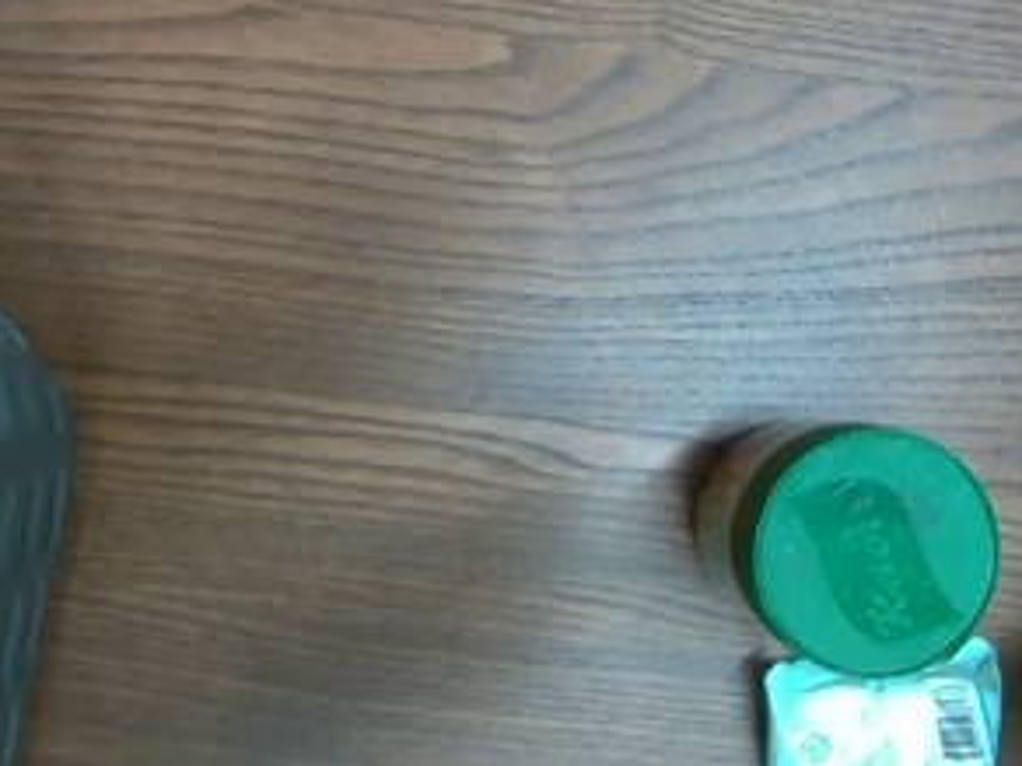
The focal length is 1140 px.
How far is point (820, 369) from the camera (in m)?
0.375
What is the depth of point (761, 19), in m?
0.369
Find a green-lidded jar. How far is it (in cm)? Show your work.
Pixel: (845, 522)
Endpoints: (848, 428), (848, 669)
Apparent span = 669 − 428 = 241 px
True span ≈ 6.2 cm
Depth = focal length × true span / apparent span = 1140 × 6.2 / 241 = 29.3 cm
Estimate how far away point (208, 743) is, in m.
0.370
